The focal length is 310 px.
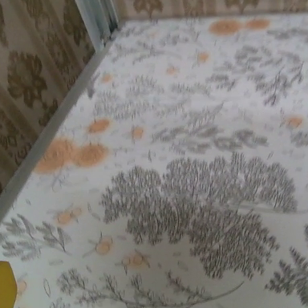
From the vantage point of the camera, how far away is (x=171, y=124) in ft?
1.009

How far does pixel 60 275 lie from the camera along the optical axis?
23.1 centimetres

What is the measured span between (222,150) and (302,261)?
111mm

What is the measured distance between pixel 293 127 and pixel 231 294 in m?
0.156

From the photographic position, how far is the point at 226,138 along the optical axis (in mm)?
282

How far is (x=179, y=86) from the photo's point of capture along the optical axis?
343 mm

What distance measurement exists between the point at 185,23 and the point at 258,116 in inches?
8.22

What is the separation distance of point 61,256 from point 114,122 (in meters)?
0.145

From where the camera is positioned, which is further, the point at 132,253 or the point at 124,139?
the point at 124,139

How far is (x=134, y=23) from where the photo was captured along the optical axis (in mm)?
461

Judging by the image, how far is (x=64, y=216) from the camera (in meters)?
0.265

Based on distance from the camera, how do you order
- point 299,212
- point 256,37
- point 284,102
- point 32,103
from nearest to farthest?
point 299,212
point 284,102
point 256,37
point 32,103

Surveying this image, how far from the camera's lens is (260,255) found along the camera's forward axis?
0.684 ft

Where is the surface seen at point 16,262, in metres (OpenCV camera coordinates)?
(-0.108, 0.085, 0.246)

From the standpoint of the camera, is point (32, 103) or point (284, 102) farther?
point (32, 103)

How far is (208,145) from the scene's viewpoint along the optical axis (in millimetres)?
280

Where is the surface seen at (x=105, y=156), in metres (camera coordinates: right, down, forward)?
(-0.046, 0.003, 0.299)

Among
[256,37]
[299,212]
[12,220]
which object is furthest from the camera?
[256,37]

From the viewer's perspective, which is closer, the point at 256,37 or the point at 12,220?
the point at 12,220

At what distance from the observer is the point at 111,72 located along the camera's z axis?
388mm

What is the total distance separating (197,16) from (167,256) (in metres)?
0.376

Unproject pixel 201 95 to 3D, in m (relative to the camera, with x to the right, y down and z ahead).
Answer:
(0.050, -0.060, 0.325)

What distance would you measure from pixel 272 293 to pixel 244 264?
0.081 ft
